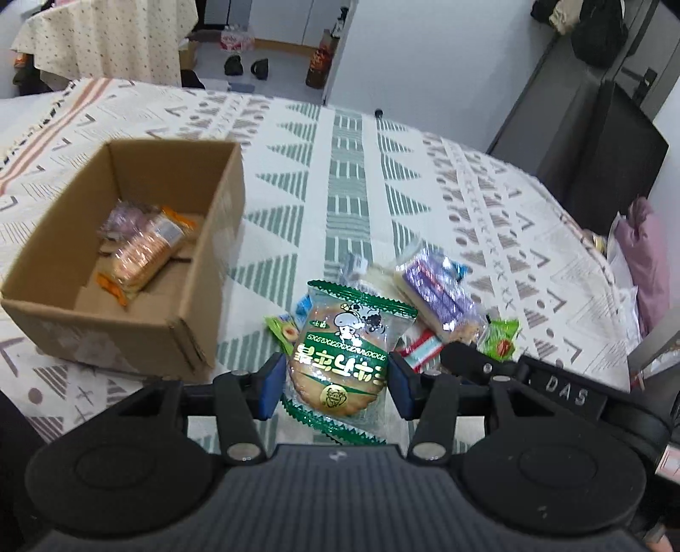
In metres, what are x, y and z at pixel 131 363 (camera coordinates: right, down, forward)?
(-0.135, 0.053, 0.171)

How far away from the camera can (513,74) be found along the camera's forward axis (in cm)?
110.3

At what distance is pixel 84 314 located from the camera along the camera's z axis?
0.425 feet

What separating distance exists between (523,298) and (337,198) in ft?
0.933

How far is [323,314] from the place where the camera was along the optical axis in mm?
149

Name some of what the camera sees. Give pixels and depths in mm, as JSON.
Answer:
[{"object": "purple bar", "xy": [438, 293], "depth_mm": 284}, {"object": "open cardboard box", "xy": [128, 263], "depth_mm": 227}, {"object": "patterned tablecloth", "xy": [349, 183], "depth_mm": 423}, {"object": "purplish packet", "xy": [121, 217], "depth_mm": 256}, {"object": "small green packet", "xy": [500, 340], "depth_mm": 293}, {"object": "green cookie packet", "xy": [344, 361], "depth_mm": 133}]

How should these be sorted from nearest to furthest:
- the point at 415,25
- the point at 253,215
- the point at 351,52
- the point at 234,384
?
the point at 234,384
the point at 253,215
the point at 415,25
the point at 351,52

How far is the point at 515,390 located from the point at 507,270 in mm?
369

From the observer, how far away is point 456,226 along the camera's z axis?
1.389 ft

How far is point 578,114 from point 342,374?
0.802 m

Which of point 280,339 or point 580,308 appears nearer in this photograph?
point 280,339

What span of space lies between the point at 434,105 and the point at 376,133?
3.542 feet

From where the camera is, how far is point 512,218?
0.476m

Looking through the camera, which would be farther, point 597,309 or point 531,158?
point 531,158

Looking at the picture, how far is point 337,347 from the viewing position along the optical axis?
0.450ft

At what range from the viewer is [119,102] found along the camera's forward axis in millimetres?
442

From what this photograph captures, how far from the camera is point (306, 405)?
0.129 m

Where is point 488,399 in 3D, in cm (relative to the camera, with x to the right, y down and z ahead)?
(4.7, 3.6, 8.4)
